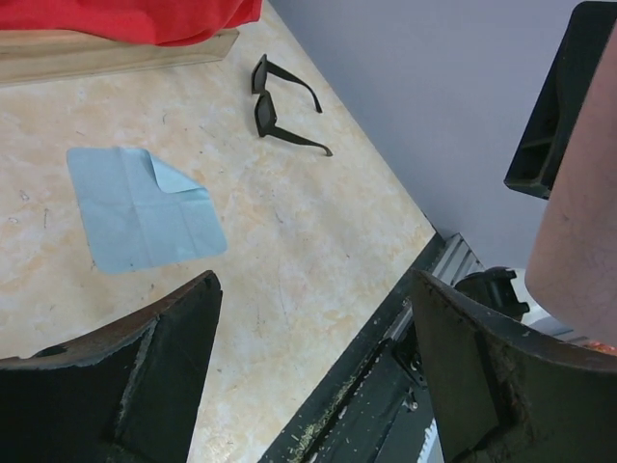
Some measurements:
Q1. For alignment with the light blue cleaning cloth at (x=148, y=216), what lateral step should the arm take? A rough figure will do. Write numbers in words.
A1. Left by seventeen centimetres.

Q2. how far forward must the claw go to be level with the light blue cleaning cloth at (x=148, y=216)
A rough figure will do. Write numbers in words.
A2. Eighteen centimetres.

